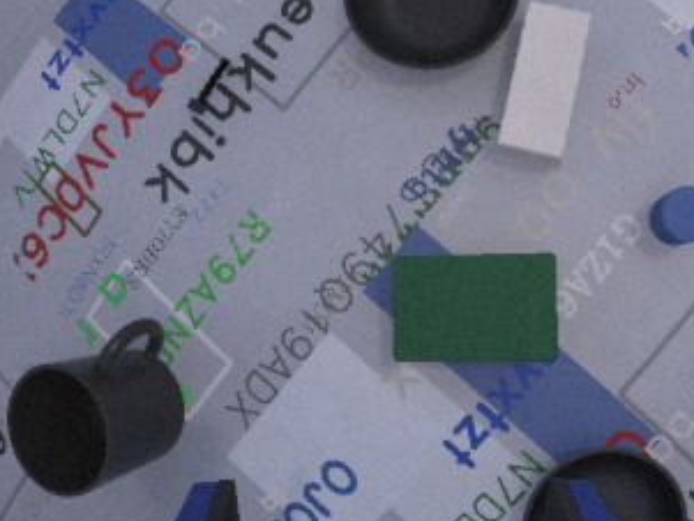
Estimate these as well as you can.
* **the sponge at <476, 307> observed depth:** 357 millimetres.
* **farther one between the block at <542, 84> and the mug at <72, 420>:** The mug.
* **sensor-to-surface at <157, 81> distance:** 452 millimetres.
* **the bowl at <630, 503>/the surface at <234, 314> farther from lens:** The surface at <234, 314>.
* **depth margin the surface at <174, 125> over the surface at <448, 312>:** 87 millimetres.
* **camera range to the cylinder at <683, 215>:** 329 millimetres.
